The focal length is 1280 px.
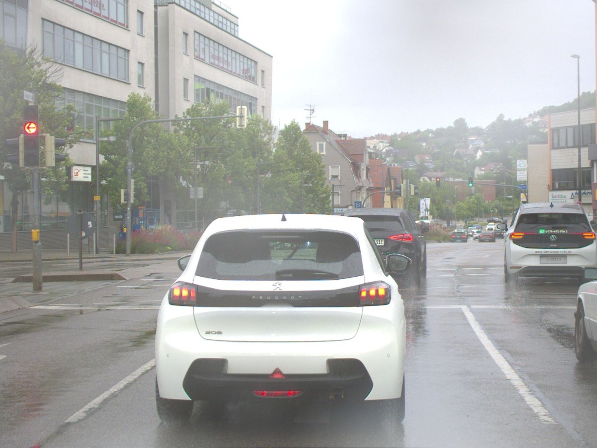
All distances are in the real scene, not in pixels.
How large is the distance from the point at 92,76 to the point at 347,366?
231 ft

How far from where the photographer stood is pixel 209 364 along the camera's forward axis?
25.9ft

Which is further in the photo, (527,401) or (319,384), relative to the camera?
(527,401)

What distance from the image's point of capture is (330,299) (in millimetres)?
7996

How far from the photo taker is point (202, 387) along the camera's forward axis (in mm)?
8003

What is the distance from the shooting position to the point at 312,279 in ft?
26.1

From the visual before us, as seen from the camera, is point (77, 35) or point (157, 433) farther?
point (77, 35)

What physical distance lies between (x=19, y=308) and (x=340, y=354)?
1115 centimetres

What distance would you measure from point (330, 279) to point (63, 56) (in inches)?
2113

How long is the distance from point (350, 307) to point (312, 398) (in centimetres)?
62

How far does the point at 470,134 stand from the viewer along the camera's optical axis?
7978mm

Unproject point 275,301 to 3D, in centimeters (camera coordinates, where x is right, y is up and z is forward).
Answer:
(-14, -48, 798)

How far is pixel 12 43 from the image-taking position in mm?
58400

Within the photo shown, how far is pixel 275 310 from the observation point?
7997 mm

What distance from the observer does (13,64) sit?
57.6m

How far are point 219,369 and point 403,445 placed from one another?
1.24 meters

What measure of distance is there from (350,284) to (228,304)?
0.77 m

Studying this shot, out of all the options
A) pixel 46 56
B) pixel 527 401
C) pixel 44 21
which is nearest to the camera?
pixel 527 401

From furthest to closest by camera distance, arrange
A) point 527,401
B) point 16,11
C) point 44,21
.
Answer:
point 44,21 → point 16,11 → point 527,401

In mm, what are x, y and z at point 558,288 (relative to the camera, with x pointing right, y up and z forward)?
(4644, -1137, 22795)

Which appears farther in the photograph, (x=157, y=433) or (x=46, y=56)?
(x=46, y=56)

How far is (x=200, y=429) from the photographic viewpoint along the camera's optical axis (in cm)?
784

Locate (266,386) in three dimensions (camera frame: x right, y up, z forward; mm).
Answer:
(-194, -995, 7893)
